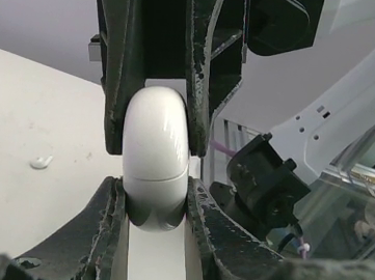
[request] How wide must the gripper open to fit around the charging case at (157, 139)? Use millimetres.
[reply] 20 mm
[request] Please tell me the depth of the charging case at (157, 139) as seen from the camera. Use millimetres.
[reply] It's about 120 mm away.
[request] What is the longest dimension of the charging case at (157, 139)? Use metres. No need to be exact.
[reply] 0.05 m, roughly.
